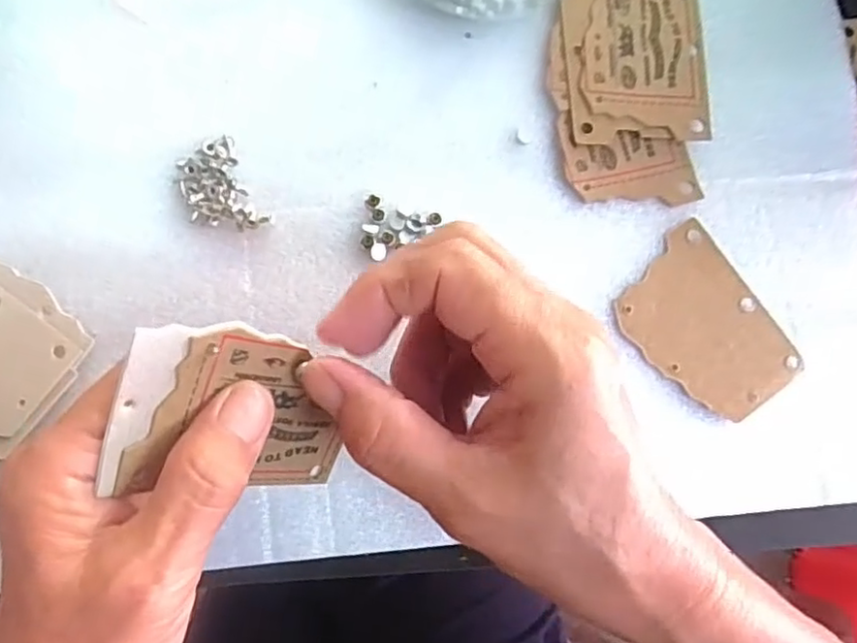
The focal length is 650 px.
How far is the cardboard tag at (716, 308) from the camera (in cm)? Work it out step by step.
Edges: (667, 231), (788, 384)
Physical span: about 8.1 cm
Span in pixels = sqrt((788 - 667)^2 + (384 - 231)^2) = 195 px
Depth = focal length * physical span / span in pixels = 650 * 8.1 / 195 = 27.0 cm
